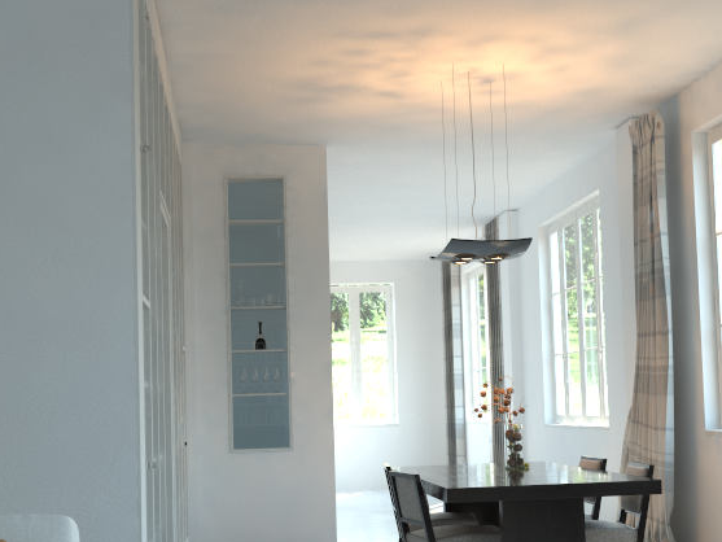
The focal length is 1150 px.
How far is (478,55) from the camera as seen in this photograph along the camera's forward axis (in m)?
6.98

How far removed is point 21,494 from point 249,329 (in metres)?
4.75

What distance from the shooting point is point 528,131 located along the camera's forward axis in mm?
8945

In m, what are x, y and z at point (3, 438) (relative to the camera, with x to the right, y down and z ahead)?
(-1.33, 0.63, 4.28)

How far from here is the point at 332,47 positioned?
6.77 meters

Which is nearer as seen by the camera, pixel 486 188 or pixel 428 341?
pixel 486 188

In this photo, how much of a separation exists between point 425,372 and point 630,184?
26.6ft

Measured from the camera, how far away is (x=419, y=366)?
16.3 m

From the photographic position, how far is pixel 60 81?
4.47 meters

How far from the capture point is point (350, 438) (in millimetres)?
16107

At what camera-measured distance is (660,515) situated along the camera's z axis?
25.3ft

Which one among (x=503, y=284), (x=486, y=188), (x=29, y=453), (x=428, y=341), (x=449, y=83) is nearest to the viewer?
(x=29, y=453)

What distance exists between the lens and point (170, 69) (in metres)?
7.12

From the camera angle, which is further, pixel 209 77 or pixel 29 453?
pixel 209 77

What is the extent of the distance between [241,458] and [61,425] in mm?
4641

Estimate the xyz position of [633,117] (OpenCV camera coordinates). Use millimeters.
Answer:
(2027, -1141, 8581)

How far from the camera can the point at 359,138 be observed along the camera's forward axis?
902 cm

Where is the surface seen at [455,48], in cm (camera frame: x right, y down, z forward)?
(56, -131, 685)

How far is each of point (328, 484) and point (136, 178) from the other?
16.1ft

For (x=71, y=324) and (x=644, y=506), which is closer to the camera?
(x=71, y=324)

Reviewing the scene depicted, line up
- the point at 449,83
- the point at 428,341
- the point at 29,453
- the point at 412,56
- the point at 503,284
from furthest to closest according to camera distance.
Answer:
the point at 428,341 > the point at 503,284 > the point at 449,83 > the point at 412,56 > the point at 29,453

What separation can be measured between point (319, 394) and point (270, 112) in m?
2.26

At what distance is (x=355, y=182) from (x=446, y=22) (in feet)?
14.5
